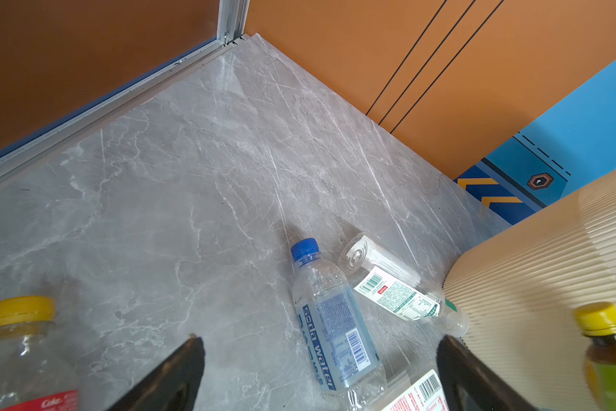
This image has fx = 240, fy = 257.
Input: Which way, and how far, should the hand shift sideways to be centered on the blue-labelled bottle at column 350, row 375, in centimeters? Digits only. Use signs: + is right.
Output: 2.8
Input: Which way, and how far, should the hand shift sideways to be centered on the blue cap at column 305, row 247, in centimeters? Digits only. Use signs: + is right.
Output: -1.6
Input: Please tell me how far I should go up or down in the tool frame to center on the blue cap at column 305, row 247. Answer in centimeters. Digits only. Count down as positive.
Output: 7.1
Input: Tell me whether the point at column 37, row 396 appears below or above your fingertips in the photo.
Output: below
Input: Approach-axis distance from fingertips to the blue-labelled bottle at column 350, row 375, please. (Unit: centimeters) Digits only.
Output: 7.5
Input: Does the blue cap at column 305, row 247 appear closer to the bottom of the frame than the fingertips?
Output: no
